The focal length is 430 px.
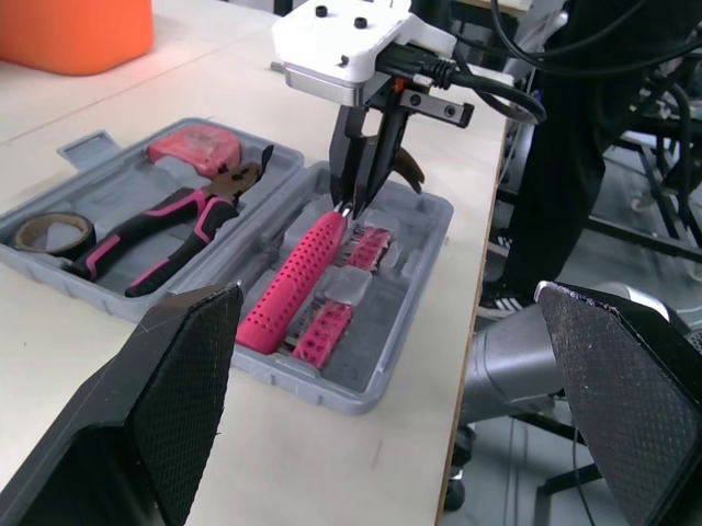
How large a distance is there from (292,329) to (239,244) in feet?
0.220

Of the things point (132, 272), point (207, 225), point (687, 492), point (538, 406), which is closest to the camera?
point (687, 492)

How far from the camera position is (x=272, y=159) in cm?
35.7

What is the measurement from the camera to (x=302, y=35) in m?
0.176

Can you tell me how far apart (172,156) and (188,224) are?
7.7 cm

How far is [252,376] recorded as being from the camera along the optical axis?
8.68 inches

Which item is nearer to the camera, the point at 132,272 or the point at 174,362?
the point at 174,362

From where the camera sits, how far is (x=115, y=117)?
0.401 metres

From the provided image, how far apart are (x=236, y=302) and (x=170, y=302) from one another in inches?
0.71

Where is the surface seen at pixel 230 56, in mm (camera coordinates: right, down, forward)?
(-161, -270, 563)

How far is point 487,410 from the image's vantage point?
0.472 m

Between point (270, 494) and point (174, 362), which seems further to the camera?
point (270, 494)

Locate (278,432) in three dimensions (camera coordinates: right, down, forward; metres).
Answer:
(-0.035, 0.080, 0.202)

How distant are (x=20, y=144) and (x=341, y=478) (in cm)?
36.2

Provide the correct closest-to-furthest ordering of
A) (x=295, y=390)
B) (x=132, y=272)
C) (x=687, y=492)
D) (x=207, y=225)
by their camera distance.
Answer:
(x=687, y=492) < (x=295, y=390) < (x=132, y=272) < (x=207, y=225)

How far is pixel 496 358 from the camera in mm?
440

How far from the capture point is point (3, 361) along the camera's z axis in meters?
0.208

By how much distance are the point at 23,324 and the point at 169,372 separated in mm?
216

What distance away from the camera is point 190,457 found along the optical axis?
72mm

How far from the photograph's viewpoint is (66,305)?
235 mm

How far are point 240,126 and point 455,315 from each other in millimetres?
281

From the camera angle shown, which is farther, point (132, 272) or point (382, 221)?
point (382, 221)

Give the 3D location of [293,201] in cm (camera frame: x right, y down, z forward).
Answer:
(-4.4, -4.5, 31.7)
